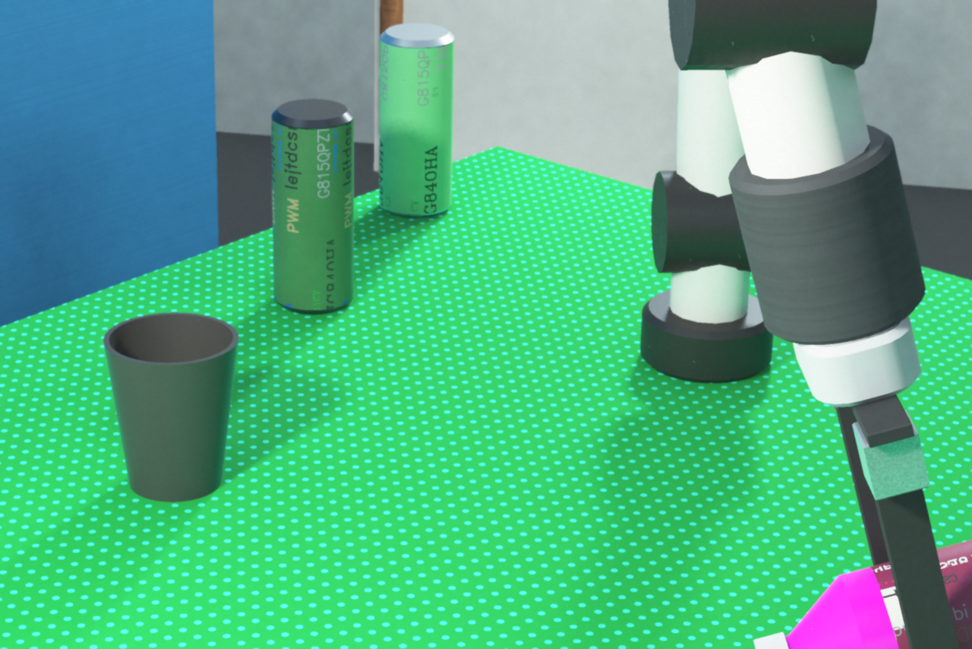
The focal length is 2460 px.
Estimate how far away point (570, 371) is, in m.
1.538
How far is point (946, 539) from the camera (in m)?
1.339
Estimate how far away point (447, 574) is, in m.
1.290
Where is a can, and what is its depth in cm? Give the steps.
Pixel: (313, 206)
Endpoints: (312, 99), (312, 314)
Size in pixels = 314 - 99 = 215 px
True size ~ 14.0 cm
Depth = focal length * true size / size in pixels = 2460 * 14.0 / 215 = 160.2 cm
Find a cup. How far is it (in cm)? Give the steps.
Pixel: (172, 401)
Endpoints: (166, 313), (199, 498)
Size in pixels = sqrt((199 - 166)**2 + (498 - 313)**2) = 188 px
True size ~ 10.6 cm
Depth = focal length * true size / size in pixels = 2460 * 10.6 / 188 = 138.7 cm
